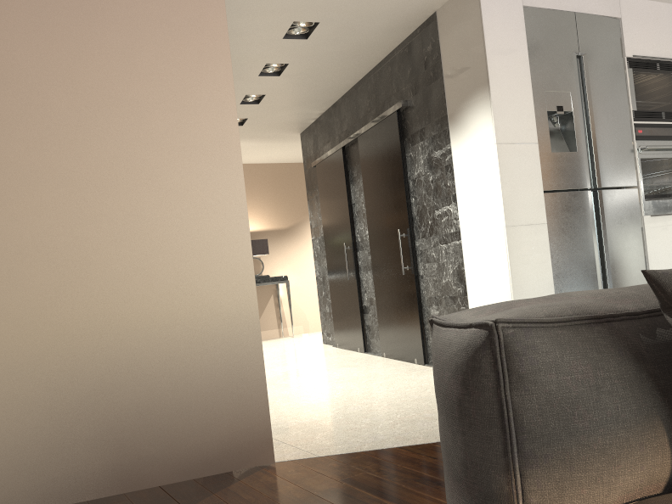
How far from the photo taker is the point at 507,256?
444cm

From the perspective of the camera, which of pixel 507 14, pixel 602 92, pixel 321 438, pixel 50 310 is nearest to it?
pixel 50 310

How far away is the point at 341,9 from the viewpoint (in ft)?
16.2

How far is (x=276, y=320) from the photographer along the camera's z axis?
1085 cm

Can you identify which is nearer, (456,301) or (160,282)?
(160,282)

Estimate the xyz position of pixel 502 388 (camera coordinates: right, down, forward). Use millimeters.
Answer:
(240, 198, 1060)

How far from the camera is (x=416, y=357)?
5929 mm

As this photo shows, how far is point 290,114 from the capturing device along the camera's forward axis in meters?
7.95

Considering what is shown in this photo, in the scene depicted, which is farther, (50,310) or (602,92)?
(602,92)

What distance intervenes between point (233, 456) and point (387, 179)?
3.40m

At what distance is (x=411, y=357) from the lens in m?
6.04

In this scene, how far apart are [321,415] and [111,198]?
1755mm

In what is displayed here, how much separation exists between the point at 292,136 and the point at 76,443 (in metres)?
6.42

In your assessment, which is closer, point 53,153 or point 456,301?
point 53,153

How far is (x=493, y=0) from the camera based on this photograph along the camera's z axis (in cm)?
452

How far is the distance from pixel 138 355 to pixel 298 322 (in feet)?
25.8

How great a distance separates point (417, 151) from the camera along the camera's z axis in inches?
221

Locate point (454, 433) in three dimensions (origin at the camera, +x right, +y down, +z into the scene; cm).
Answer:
(18, 28, 115)

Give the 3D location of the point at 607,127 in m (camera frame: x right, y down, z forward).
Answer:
(1.82, -0.84, 4.85)

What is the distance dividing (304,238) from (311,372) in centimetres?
502

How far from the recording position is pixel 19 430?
3.04 m

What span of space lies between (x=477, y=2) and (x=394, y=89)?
59.4 inches

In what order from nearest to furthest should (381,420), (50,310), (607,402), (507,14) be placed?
(607,402) < (50,310) < (381,420) < (507,14)
